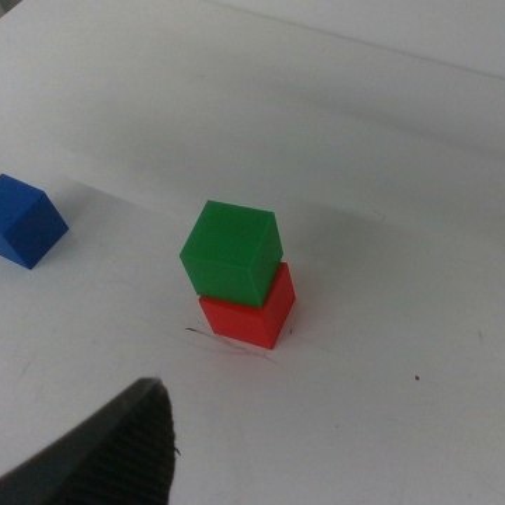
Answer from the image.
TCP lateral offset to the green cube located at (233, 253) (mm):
left 69
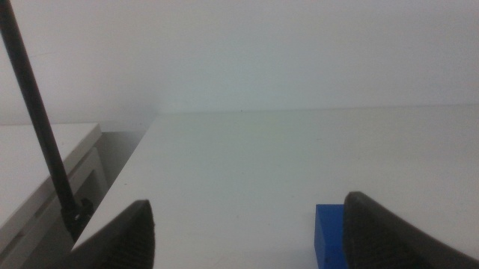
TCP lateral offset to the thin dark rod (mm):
left 253
